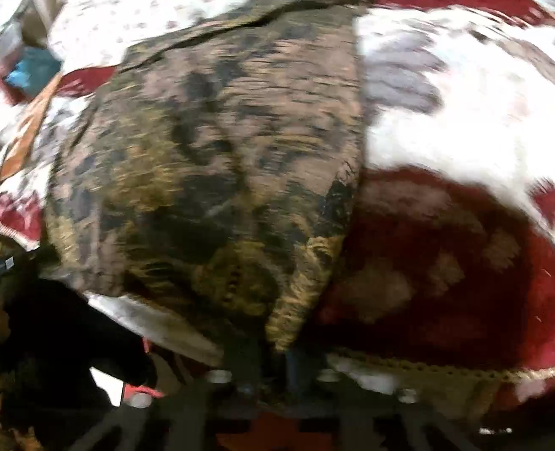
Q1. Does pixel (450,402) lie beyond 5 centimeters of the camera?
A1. yes

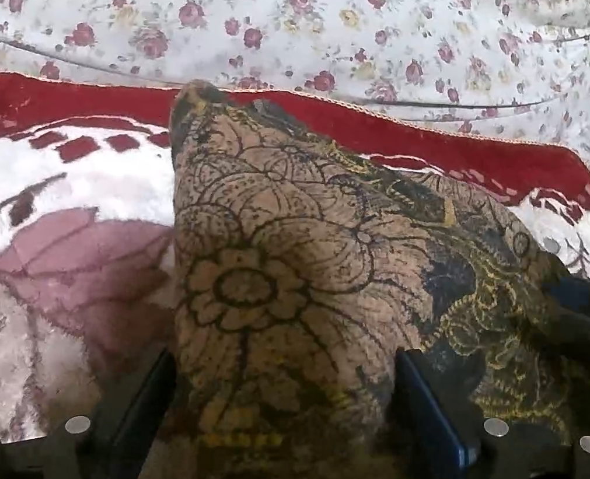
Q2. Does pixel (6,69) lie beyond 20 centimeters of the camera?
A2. yes

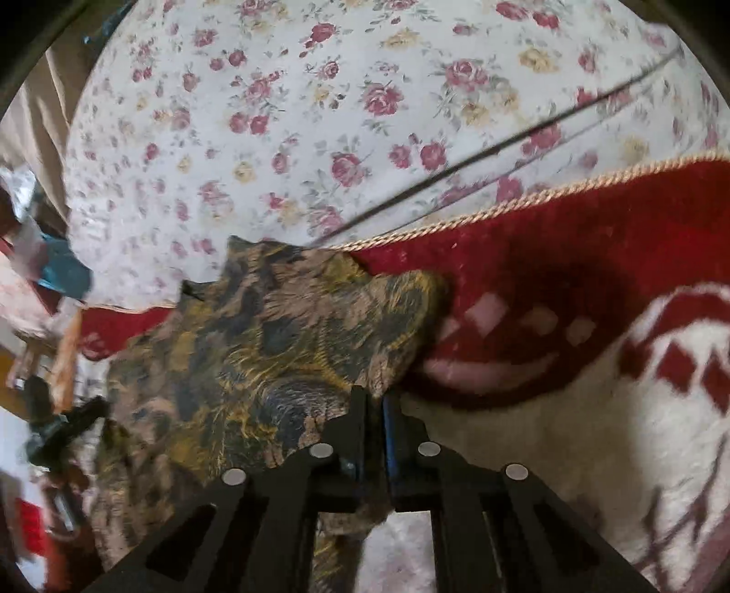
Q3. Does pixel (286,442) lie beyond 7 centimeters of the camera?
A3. yes

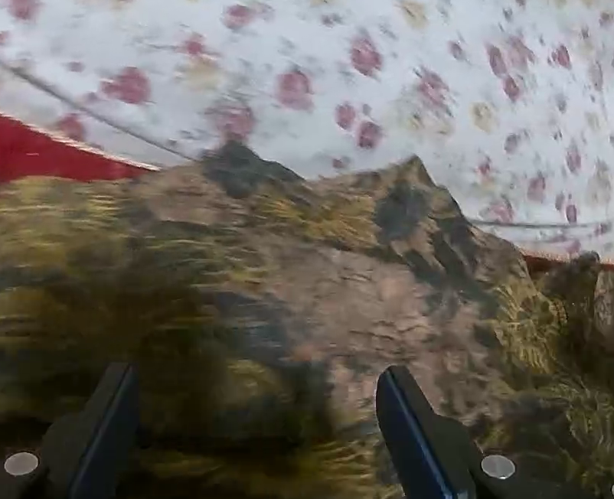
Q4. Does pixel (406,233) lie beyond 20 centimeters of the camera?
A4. yes

